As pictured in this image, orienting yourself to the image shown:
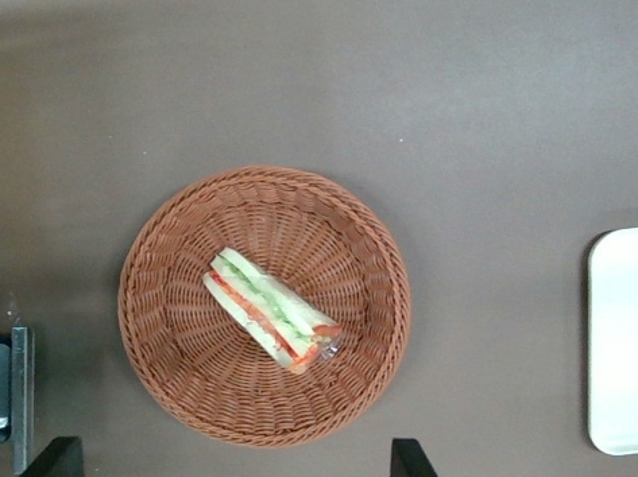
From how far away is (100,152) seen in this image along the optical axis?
541 mm

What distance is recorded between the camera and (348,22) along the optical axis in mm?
539

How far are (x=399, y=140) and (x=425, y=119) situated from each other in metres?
0.033

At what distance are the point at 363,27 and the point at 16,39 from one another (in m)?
0.349

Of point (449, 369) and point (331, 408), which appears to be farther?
point (449, 369)

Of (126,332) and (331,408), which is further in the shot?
(331,408)

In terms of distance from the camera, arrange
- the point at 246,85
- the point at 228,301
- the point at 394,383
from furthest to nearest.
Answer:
the point at 394,383 → the point at 246,85 → the point at 228,301

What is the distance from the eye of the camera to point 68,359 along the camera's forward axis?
0.568 m

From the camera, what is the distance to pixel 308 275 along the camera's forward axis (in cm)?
55.4

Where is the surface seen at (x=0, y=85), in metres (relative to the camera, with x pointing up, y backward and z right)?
(0.158, -0.526, -0.327)

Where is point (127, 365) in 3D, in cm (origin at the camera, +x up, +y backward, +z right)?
(-14.5, -57.4, -21.9)

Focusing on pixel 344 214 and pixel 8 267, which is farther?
pixel 8 267

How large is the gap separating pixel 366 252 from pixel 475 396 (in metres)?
0.223

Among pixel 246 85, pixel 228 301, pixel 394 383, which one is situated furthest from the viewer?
pixel 394 383

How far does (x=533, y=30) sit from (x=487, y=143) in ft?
0.379

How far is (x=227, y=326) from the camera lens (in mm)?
559

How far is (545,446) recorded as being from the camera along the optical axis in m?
0.617

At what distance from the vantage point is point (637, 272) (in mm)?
588

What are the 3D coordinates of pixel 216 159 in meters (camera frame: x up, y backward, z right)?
(0.082, -0.549, -0.108)

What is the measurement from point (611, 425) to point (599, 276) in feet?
0.593

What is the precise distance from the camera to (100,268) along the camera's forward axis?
0.557m

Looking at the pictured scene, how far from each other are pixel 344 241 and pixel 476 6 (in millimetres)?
265

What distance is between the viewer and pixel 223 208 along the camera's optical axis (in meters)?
0.538
